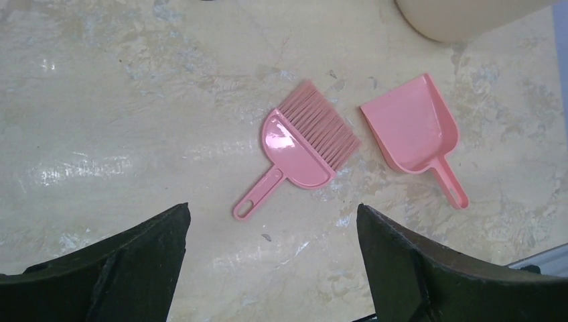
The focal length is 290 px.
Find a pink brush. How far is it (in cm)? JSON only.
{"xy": [310, 142], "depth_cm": 38.7}
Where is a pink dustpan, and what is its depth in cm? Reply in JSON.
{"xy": [408, 117], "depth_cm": 44.8}
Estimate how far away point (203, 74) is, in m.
0.34
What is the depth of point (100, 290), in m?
0.08
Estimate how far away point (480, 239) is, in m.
0.49
